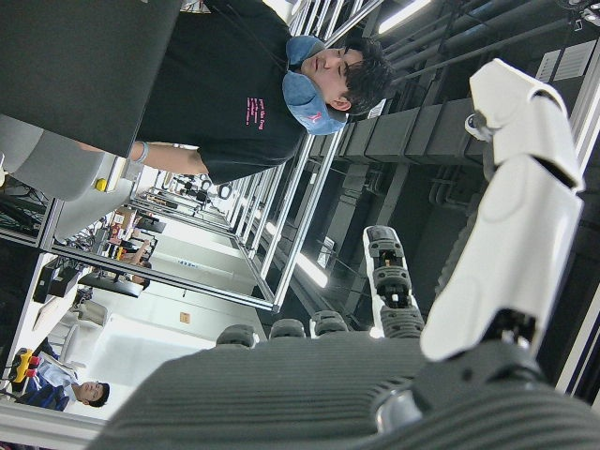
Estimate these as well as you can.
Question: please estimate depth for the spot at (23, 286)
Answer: 2026 millimetres.

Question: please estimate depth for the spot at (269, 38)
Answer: 1138 millimetres.

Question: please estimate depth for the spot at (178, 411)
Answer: 77 millimetres.

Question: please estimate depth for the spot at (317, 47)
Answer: 1161 millimetres.

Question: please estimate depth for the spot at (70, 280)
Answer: 2246 millimetres.

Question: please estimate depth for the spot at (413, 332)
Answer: 169 millimetres.

